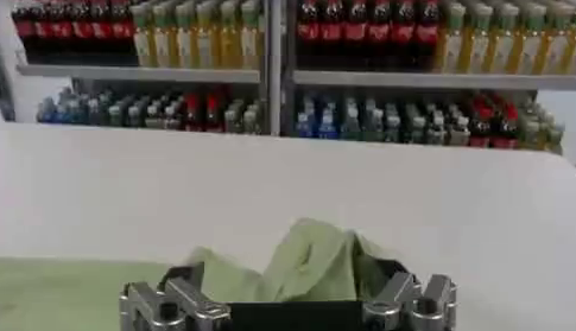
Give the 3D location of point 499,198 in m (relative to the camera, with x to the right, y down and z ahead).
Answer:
(0.247, 0.039, 0.464)

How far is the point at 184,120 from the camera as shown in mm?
1405

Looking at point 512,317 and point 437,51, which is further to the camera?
point 437,51

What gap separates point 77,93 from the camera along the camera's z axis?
5.452ft

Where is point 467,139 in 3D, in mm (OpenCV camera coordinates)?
(586, -84, 1308)

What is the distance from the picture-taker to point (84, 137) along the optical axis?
2.016 ft

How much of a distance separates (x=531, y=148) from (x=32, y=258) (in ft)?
4.66

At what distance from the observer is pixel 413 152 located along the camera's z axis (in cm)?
57.6

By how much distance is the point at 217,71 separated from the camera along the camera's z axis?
1.30 meters

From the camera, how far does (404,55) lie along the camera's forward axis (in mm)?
1262

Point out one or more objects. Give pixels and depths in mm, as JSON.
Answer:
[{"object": "shirt", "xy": [10, 303], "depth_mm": 302}]

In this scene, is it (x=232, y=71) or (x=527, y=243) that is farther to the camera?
(x=232, y=71)

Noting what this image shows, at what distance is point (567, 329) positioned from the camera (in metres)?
0.29

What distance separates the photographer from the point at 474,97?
140.9 cm

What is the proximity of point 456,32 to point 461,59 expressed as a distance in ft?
0.28

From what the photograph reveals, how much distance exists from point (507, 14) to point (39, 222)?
1.28 meters

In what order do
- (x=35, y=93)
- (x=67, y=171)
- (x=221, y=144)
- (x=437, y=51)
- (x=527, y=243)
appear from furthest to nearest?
1. (x=35, y=93)
2. (x=437, y=51)
3. (x=221, y=144)
4. (x=67, y=171)
5. (x=527, y=243)

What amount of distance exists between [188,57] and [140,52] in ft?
0.54
